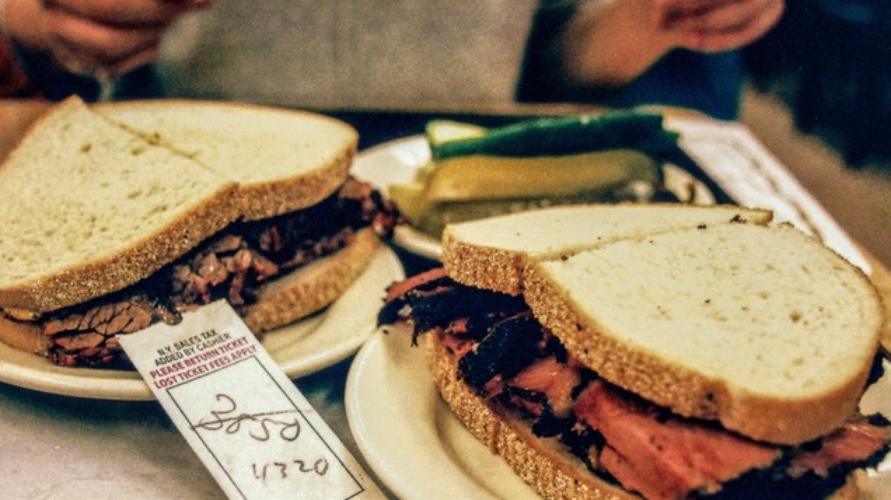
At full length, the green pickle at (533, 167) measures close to 13 cm.
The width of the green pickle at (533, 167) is 4 cm.
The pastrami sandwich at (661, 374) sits 30 cm from the camera.
